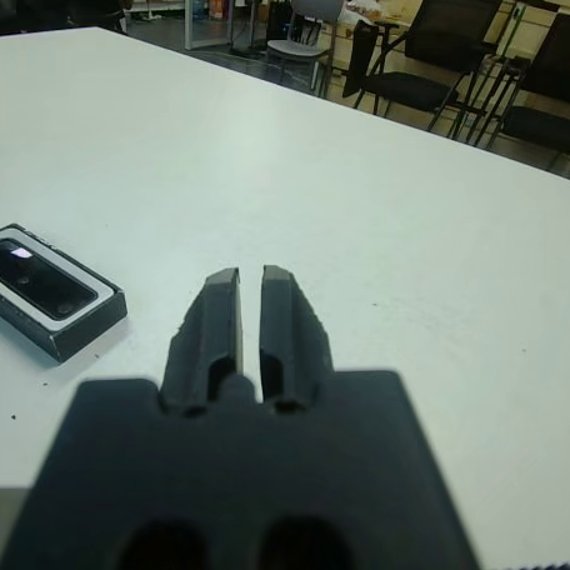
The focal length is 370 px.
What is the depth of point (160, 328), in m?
0.233
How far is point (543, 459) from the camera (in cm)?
19.7
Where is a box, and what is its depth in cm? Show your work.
Position in the image: (49, 295)
Endpoints: (9, 320), (61, 251)
Apparent span = √((61 - 9)² + (320 - 251)²) = 86 px
Real span ≈ 5.2 cm
Depth = focal length · real span / apparent span = 370 · 5.2 / 86 = 22.4 cm
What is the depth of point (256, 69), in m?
3.134
